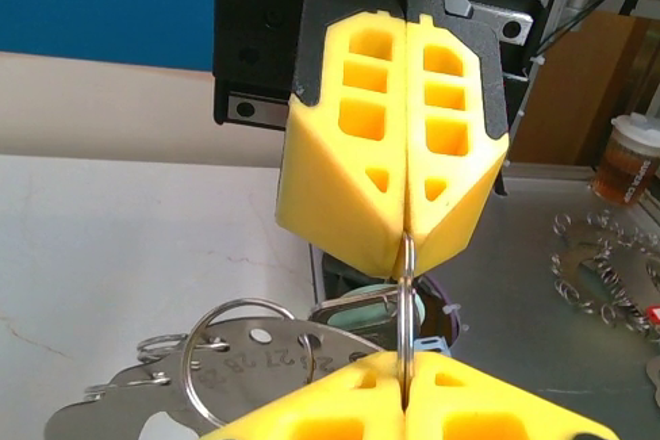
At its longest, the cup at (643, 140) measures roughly one hundred forty millimetres.
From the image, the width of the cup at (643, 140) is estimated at seventy-nine millimetres.
